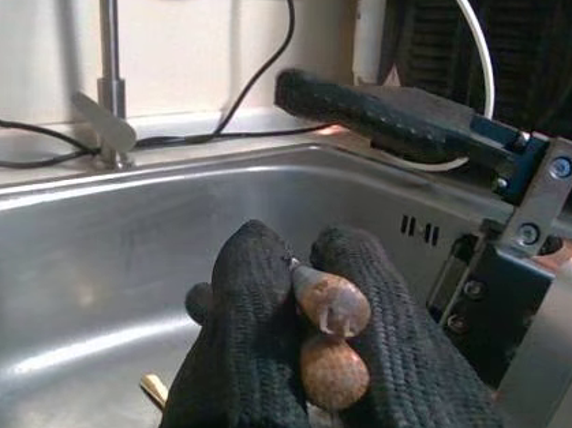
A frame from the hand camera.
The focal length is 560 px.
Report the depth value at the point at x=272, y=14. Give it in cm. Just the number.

69.8

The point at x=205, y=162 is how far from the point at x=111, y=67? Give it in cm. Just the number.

13.7

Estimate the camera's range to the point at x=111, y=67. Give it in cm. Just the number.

52.7

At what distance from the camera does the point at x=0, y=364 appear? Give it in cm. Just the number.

47.0

